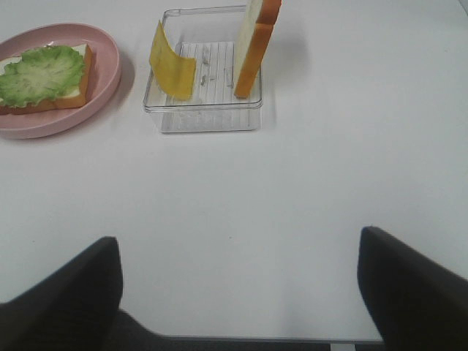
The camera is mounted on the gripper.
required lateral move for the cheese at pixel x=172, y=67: left
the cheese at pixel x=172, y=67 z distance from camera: 486 millimeters
